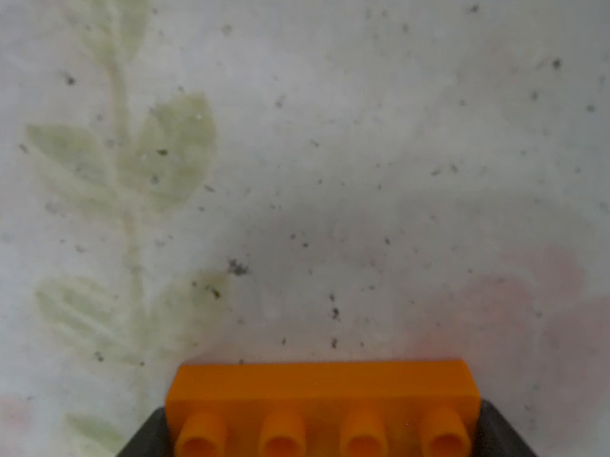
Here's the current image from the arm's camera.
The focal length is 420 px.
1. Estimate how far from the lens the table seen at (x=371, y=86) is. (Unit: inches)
3 inches
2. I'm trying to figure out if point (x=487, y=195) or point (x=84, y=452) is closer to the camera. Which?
point (x=487, y=195)
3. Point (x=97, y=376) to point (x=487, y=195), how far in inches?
4 inches
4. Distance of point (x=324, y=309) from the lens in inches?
4 inches
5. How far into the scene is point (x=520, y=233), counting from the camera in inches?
3 inches
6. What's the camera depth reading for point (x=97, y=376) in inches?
4 inches
